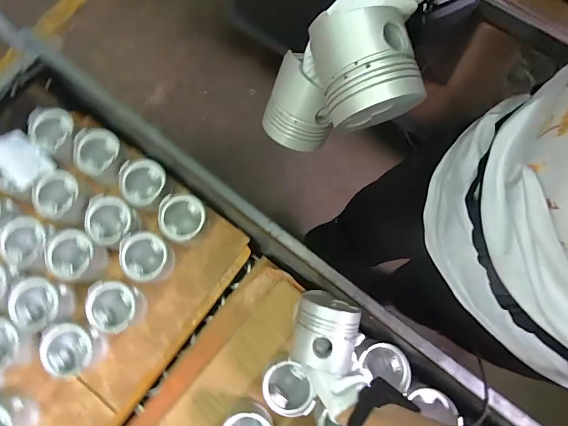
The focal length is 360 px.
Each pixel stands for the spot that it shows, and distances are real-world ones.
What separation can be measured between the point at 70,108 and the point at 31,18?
142.4 cm

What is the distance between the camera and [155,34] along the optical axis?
4.294 ft

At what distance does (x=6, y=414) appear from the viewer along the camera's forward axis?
0.553 m

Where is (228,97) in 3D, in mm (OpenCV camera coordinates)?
(-214, -439, 1350)

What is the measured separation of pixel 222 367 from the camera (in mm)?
654

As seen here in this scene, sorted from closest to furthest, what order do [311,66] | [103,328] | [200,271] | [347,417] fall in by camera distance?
[311,66] → [347,417] → [103,328] → [200,271]

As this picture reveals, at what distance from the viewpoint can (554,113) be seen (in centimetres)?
26.6

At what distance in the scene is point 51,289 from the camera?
0.605 meters

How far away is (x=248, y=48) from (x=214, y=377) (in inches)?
44.43

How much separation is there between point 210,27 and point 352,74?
3.917 feet

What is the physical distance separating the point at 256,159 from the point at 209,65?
1.334 feet

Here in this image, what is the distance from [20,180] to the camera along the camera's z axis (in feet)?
2.077

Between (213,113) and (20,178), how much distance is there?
0.792 metres

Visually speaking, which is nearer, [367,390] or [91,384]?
[367,390]

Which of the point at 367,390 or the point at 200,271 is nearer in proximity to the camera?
the point at 367,390

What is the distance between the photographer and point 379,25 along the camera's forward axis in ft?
1.049

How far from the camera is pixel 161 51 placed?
1315 millimetres

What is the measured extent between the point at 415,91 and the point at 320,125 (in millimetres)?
128

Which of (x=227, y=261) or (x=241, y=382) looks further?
(x=227, y=261)

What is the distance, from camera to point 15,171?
628 millimetres

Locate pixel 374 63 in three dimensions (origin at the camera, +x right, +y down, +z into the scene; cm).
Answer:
(7.6, -12.6, 31.2)

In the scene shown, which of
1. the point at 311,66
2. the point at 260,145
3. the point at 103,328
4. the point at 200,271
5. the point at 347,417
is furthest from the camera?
the point at 260,145

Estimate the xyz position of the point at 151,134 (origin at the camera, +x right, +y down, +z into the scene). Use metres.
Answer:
(-0.229, -0.135, 0.603)
